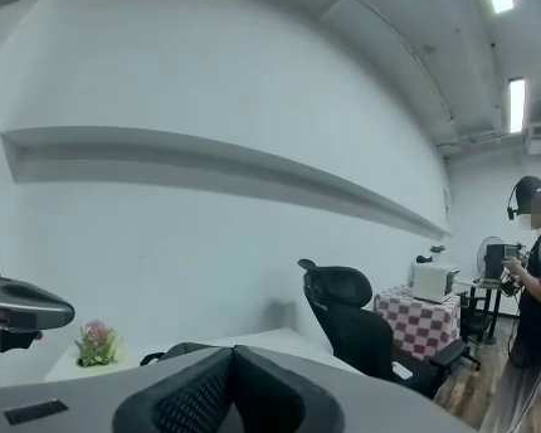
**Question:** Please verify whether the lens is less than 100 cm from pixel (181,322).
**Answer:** yes

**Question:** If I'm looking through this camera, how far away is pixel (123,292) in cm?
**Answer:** 54.7 cm

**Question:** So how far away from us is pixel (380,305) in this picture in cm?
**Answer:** 138.1 cm

